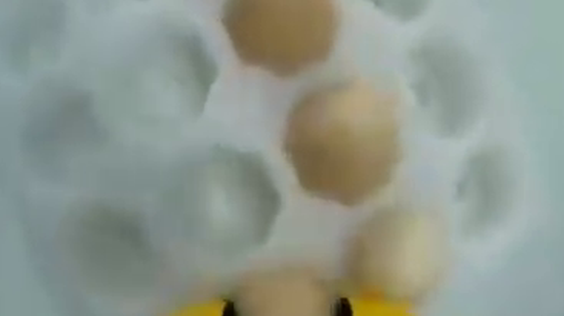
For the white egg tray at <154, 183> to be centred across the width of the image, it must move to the right.
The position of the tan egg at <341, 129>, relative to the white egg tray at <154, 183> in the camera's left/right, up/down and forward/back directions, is 68 millimeters right, 19 millimeters up and 15 millimeters back.
